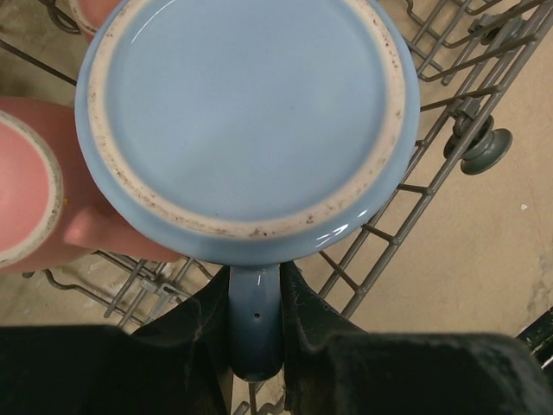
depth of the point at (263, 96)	9.4 centimeters.
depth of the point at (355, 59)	9.6 centimeters.
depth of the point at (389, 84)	9.5 centimeters.
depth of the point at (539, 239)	28.6 centimeters.
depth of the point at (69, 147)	12.9 centimeters.
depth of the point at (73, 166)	12.6 centimeters.
